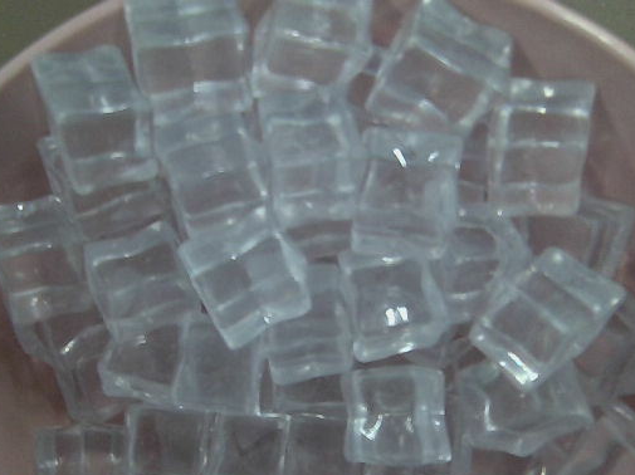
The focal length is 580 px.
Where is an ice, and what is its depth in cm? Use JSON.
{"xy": [98, 113], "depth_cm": 13.0}
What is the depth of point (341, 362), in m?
0.15
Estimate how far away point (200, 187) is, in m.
0.14
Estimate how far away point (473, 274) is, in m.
0.14
